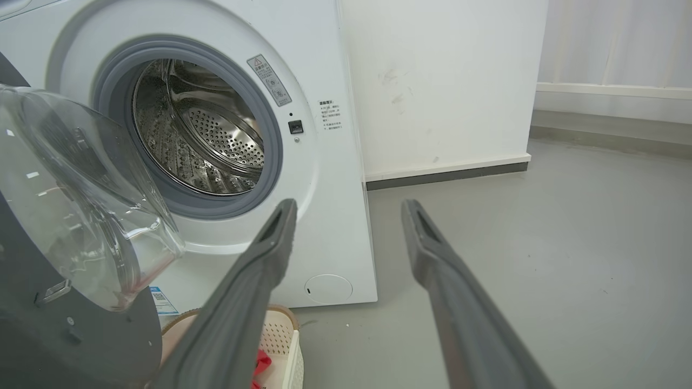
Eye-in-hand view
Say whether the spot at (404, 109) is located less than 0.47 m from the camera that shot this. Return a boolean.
False
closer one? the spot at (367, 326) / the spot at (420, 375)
spot at (420, 375)
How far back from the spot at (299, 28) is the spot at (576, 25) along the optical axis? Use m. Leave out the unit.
0.899
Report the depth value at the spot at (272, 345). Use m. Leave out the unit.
0.594
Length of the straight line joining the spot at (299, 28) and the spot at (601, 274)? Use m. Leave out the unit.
0.901
